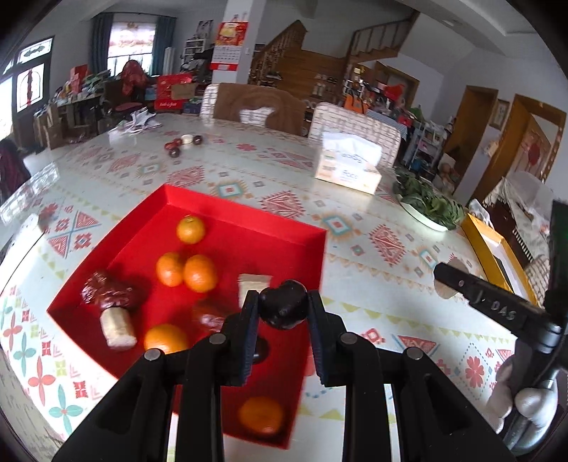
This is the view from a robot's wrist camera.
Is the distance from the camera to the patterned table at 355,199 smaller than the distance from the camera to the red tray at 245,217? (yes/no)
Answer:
no
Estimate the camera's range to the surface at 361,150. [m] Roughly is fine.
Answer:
0.43 metres
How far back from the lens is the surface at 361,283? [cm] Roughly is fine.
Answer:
26 centimetres
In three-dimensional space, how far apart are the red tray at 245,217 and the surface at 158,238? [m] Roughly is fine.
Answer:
0.12 metres
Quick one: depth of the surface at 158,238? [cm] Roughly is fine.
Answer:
24 centimetres
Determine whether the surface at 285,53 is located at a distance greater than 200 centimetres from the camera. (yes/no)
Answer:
yes
